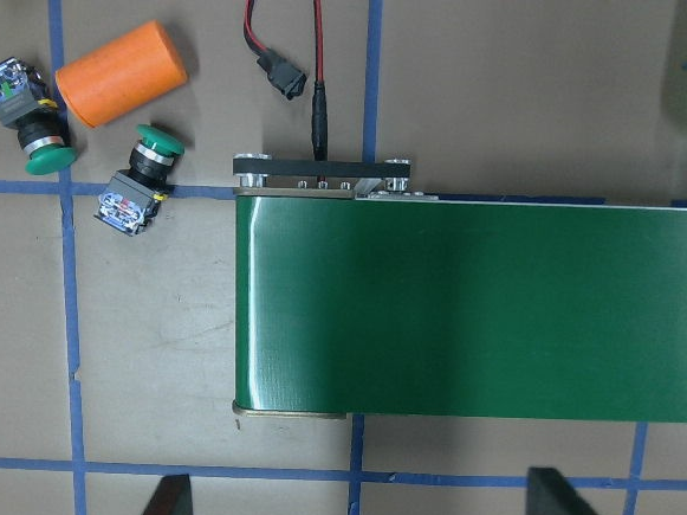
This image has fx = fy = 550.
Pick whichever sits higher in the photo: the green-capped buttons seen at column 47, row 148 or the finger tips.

the green-capped buttons seen at column 47, row 148

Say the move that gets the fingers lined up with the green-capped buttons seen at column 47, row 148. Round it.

left: 8 in and up: 5 in

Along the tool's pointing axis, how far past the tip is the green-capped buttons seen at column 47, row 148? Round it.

approximately 10 in

